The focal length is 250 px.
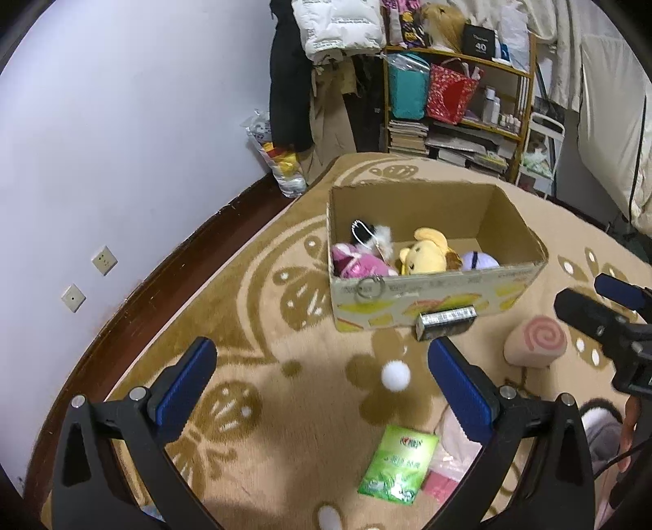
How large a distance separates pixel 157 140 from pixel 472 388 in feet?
3.594

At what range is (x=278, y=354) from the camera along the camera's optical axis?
11.37 inches

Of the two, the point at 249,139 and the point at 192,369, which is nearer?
the point at 192,369

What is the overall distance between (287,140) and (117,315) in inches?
42.82

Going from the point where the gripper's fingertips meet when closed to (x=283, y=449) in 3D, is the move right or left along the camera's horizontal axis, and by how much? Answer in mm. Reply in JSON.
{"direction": "left", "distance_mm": 39}

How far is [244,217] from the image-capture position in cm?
128.1

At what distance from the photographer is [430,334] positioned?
0.259 metres

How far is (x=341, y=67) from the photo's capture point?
876mm

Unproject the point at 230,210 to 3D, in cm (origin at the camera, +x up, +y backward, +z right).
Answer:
(28.0, -119.5, -47.0)

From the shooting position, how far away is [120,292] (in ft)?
2.607

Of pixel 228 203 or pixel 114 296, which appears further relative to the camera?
pixel 228 203

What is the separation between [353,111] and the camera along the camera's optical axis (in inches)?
41.59

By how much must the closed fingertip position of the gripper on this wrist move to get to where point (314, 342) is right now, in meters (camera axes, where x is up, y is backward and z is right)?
(-0.056, -0.161, -0.009)

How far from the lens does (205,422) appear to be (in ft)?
0.748

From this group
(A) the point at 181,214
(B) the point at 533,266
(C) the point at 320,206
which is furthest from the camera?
(A) the point at 181,214

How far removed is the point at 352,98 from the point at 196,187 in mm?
850

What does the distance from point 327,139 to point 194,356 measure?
1235 millimetres

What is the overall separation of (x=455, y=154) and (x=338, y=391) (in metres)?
1.219

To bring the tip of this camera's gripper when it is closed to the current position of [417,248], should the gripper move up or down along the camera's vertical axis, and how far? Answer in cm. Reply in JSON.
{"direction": "up", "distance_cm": 5.7}

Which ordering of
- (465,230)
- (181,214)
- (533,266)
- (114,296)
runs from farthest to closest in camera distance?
(181,214) → (114,296) → (465,230) → (533,266)

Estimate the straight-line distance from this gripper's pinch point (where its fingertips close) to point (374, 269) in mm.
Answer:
122

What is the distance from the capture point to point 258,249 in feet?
1.384

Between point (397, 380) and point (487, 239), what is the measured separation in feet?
0.827

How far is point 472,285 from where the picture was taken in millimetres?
221

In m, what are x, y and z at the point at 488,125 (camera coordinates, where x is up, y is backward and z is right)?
(0.659, -0.849, 0.775)

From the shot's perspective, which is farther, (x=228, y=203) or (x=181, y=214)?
(x=228, y=203)

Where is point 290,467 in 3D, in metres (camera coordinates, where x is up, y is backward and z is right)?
(-0.201, -0.191, -0.032)
